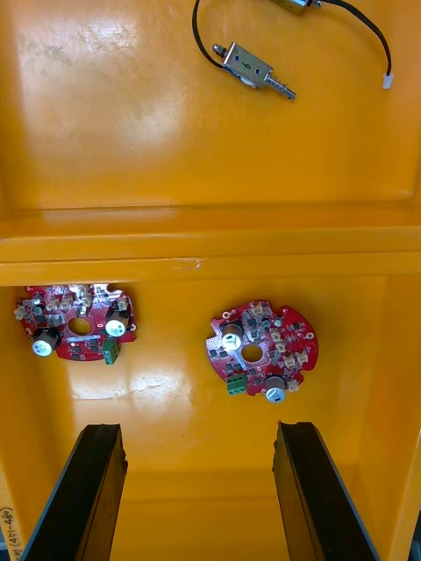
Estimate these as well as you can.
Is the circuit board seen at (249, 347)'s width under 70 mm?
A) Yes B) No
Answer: B)
